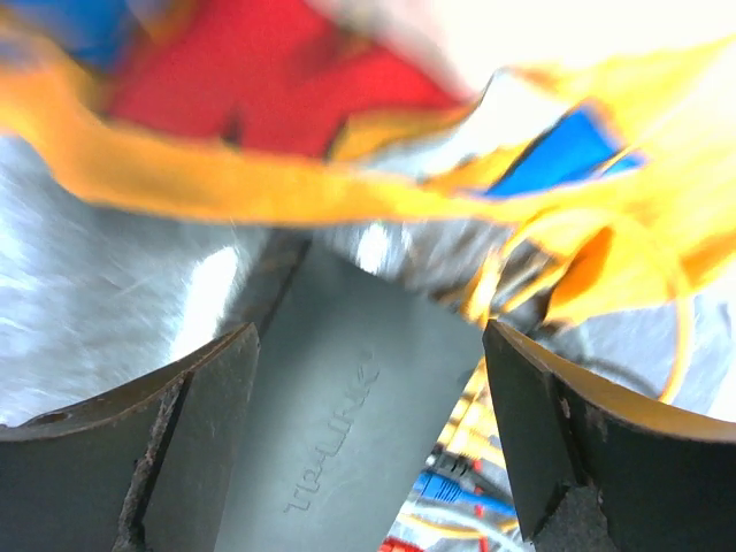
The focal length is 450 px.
Find the distance between the point at x=145, y=99 and the camera.
9.7 cm

Along the viewing direction, how far away is the point at x=343, y=344?
20.1 cm

What's the range from the camera to the point at x=319, y=507?
20.9 cm

Tell me which of the point at x=460, y=368 and the point at x=107, y=235 sits nearer to the lens.
the point at x=107, y=235

What's the camera's distance to the point at x=336, y=231?
22.2 cm

